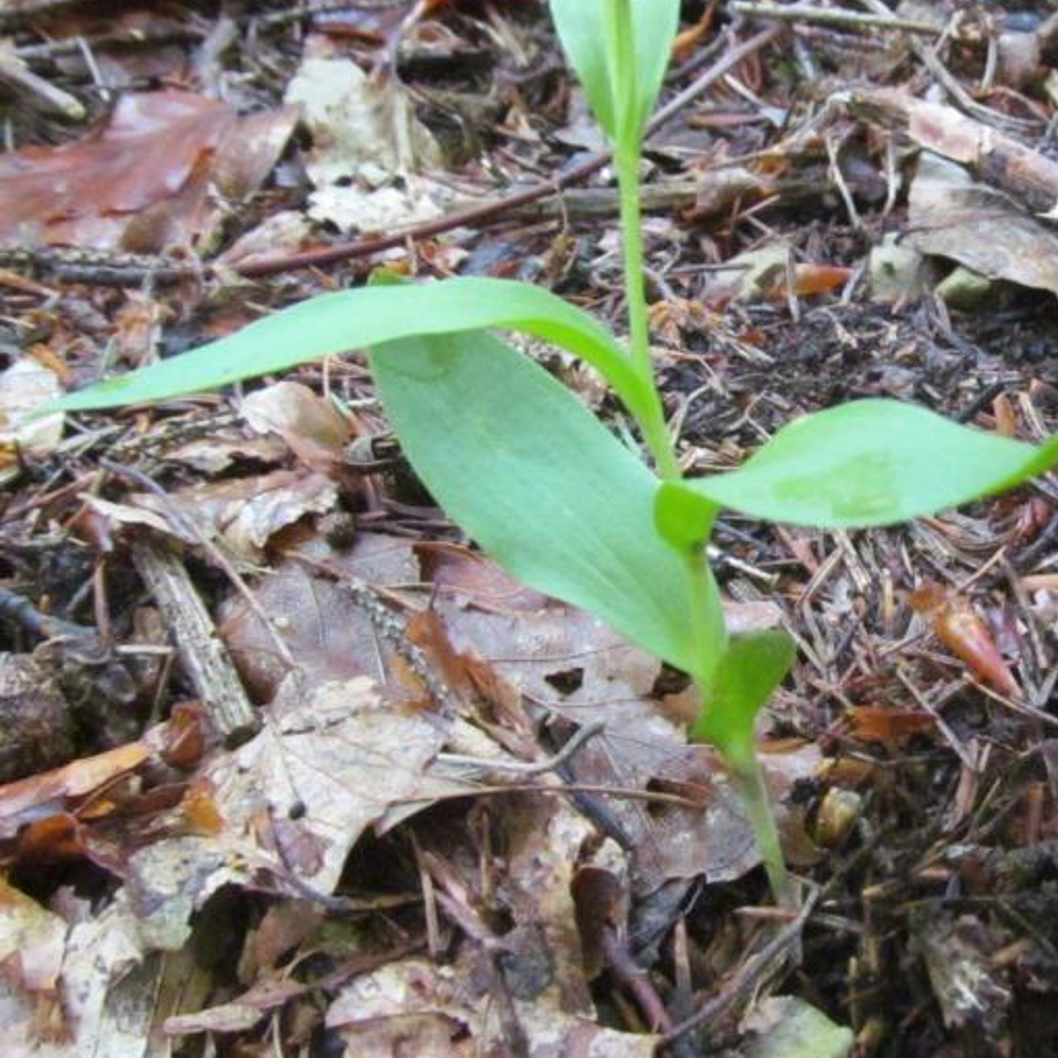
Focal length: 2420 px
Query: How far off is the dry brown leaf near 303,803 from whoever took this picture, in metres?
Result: 0.239 metres.
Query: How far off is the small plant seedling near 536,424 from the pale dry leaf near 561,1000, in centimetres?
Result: 5.4 centimetres.
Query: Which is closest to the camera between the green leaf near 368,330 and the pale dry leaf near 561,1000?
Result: The green leaf.
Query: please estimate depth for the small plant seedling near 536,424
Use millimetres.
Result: 227 millimetres.
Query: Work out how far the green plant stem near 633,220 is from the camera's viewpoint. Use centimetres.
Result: 21.3 centimetres.
